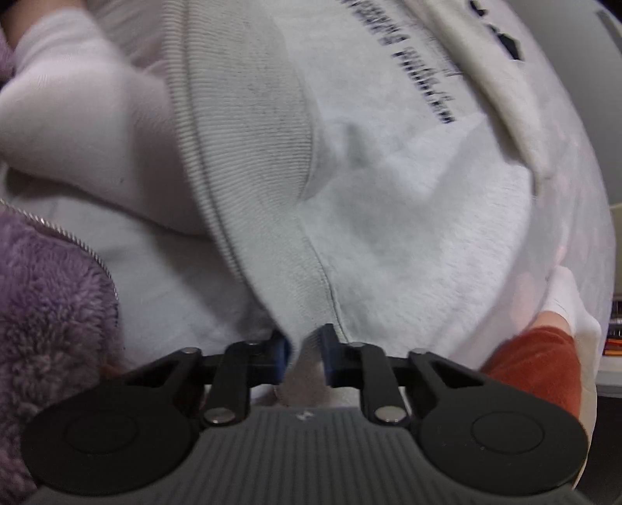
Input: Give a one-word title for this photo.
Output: Laundry
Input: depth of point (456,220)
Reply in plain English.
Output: Roughly 206 mm.
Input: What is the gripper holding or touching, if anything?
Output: The ribbed edge of a pale grey garment
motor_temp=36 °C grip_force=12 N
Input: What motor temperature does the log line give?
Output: 36 °C
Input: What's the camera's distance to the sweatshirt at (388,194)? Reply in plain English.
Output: About 176 mm.
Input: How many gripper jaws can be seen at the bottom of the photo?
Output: Two jaws
